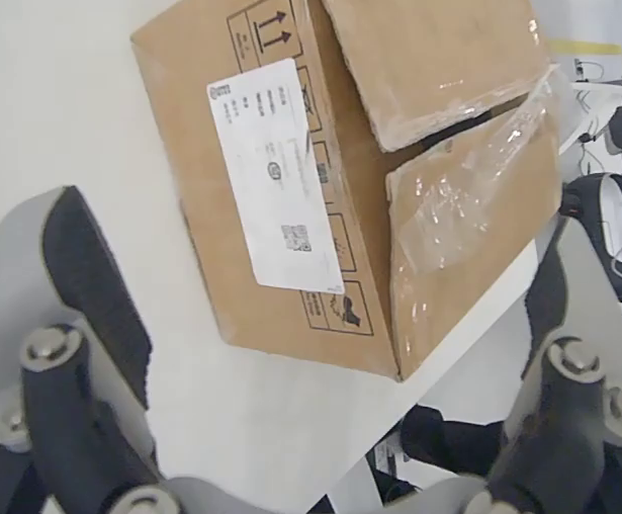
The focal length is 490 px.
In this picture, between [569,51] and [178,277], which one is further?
[569,51]

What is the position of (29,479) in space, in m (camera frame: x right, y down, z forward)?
(-0.046, 0.036, 0.081)

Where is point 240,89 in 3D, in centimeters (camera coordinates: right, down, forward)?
(-3.9, -9.2, 26.0)

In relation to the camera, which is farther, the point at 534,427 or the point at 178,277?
the point at 178,277

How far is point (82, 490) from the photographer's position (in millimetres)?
67

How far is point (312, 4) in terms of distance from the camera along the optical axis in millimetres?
216

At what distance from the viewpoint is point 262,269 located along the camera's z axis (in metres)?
0.31

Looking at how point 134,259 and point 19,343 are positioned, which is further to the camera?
point 134,259

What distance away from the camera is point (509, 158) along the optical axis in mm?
336

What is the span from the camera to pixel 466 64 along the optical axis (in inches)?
11.72

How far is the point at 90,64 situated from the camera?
0.989ft

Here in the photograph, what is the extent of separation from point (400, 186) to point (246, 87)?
10.0cm

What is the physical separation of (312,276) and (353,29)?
134 mm

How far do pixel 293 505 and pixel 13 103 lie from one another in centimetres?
37.6

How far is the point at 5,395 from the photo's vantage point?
0.275 ft

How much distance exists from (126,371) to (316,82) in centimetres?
17.3

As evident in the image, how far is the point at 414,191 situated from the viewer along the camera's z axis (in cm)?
25.0

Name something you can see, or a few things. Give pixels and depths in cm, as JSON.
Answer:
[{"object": "box", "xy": [374, 94], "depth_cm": 22.6}]
